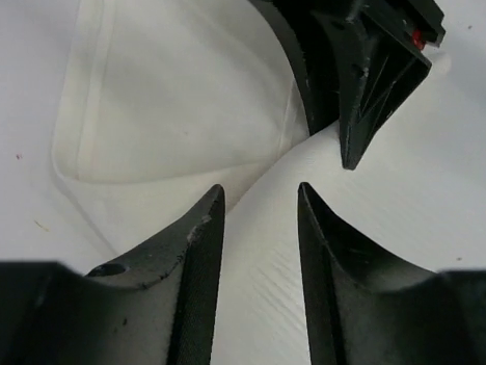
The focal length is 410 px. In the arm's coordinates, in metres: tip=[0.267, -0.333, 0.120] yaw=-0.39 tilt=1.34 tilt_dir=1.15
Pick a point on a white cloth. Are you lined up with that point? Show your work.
White cloth: at (471, 179)
Where the gripper would land, going straight down: (234, 252)
Error right in the image ≈ 0.168 m
Error up in the image ≈ 0.056 m
Image right, in the arm's axes = (cos(yaw), sin(yaw)) = (cos(-0.39), sin(-0.39)) = (0.925, -0.380)
Image up, in the arm's axes = (-sin(yaw), cos(yaw)) = (0.380, 0.925)
Move = error right × image right + error up × image up = 0.168 × (0.925, -0.380) + 0.056 × (0.380, 0.925) = (0.177, -0.012) m
Goal = tip + move = (0.267, -0.333) + (0.177, -0.012) = (0.444, -0.345) m
Length of the move = √(0.177² + (-0.012)²) = 0.177 m
Lined up (within 0.02 m)? 0.177 ≥ 0.02, so no
